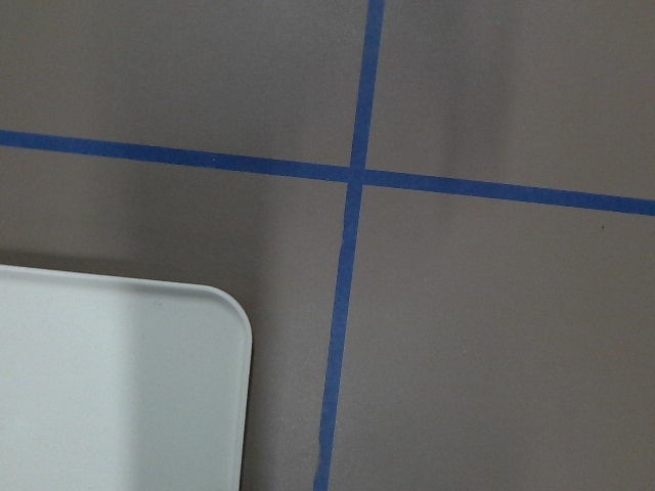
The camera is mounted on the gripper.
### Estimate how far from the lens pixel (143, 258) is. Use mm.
Around 312 millimetres.

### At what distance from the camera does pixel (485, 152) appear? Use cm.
Around 30 centimetres.

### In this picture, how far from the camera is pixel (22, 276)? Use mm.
Around 310 millimetres.

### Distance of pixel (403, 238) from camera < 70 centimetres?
Yep.

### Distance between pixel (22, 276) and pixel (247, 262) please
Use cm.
Around 15 centimetres.

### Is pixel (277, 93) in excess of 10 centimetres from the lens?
Yep.

